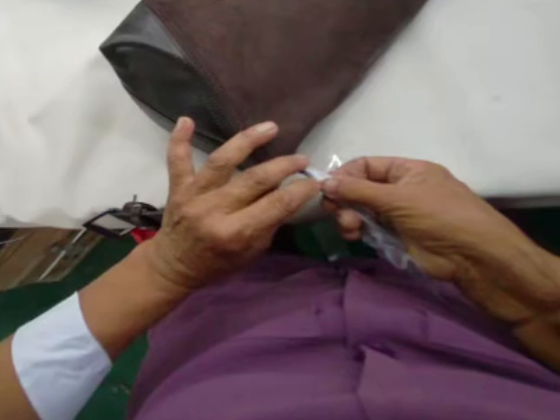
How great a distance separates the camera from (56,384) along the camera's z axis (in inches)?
11.25

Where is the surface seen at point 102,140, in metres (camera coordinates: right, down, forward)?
(-0.178, -0.088, 0.415)

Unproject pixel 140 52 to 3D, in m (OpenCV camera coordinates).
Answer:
(-0.100, -0.151, 0.286)

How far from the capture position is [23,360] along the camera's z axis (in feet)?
0.926

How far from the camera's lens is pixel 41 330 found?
295 mm

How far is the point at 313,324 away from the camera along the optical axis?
0.303 m

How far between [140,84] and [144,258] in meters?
0.172

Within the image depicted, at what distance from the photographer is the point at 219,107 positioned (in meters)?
0.296

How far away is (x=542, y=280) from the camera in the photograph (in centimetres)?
28.0

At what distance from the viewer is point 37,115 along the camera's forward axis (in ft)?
1.403

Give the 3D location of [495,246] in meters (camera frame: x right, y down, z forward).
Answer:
(0.108, 0.020, 0.285)

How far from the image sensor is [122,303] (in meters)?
0.297

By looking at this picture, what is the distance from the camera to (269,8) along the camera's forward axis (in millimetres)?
291

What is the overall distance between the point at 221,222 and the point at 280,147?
8.4 cm
